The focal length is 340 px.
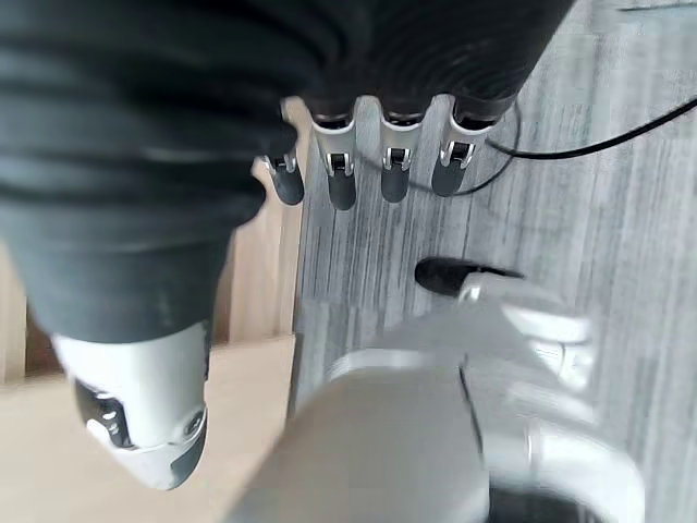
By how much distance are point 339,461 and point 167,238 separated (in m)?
0.084

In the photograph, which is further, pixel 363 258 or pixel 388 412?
pixel 363 258

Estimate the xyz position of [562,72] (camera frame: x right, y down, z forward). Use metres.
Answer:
(0.365, -0.323, 0.548)

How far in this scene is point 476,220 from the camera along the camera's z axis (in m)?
0.600

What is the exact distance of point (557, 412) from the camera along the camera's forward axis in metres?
0.127

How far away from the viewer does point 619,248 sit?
517mm

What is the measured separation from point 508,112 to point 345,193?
55.2cm

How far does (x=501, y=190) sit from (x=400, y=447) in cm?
58.2

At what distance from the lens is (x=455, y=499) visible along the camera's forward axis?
0.092 m

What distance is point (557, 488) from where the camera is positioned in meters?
0.111

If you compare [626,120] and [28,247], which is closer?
[28,247]

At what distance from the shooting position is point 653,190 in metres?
0.500

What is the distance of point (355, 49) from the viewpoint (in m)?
0.058

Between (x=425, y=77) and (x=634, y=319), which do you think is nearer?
(x=425, y=77)

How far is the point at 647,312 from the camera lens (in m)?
0.501

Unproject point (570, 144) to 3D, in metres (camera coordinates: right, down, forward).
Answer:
(0.373, -0.208, 0.544)

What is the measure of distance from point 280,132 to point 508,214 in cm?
60.7
